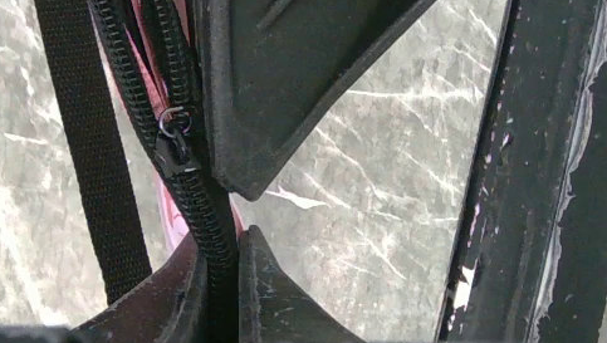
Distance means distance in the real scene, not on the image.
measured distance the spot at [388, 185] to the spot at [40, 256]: 9.4 inches.
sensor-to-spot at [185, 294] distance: 3.6 inches.
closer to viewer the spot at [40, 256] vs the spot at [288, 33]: The spot at [288, 33].
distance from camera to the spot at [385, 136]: 15.2 inches.
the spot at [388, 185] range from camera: 15.3 inches.
